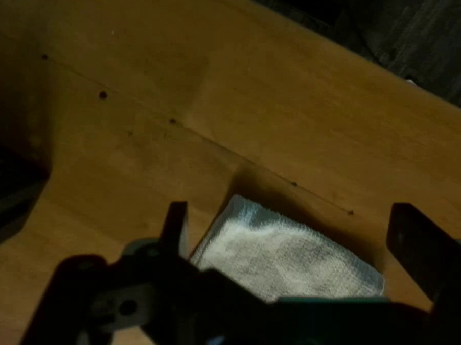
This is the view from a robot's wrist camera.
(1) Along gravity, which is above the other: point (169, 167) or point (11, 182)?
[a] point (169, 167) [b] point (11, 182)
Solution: b
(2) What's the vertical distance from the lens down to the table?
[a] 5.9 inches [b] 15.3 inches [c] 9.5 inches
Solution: b
